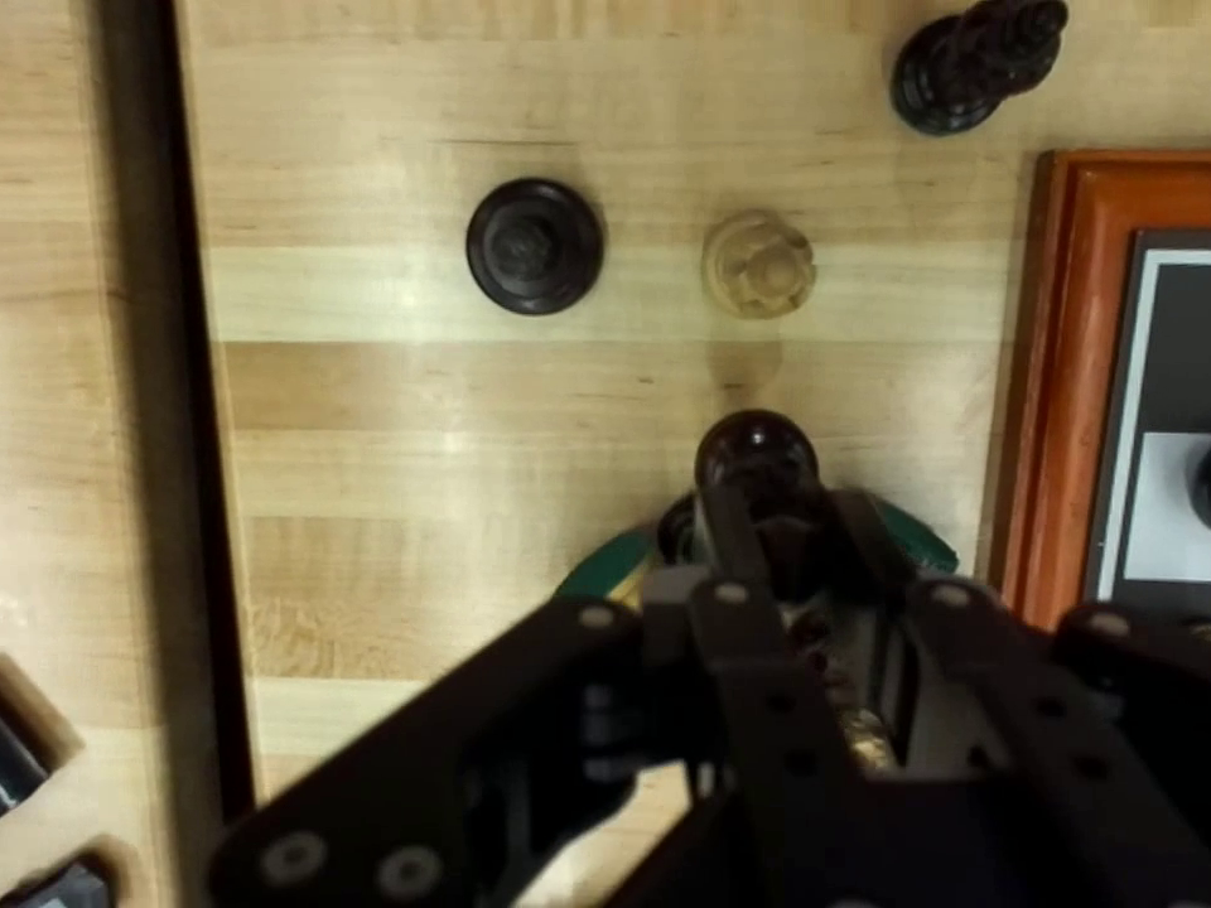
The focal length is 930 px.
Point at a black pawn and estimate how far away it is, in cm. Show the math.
Location: (536, 247)
Edges: (464, 247), (604, 247)
Size in the image = 604 − 464 = 140 px
Physical size ≈ 3.6 cm
Distance = focal length × physical size / size in the image = 930 × 3.6 / 140 = 23.9 cm
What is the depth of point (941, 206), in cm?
24.5
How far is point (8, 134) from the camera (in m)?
0.25
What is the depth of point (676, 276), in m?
0.25
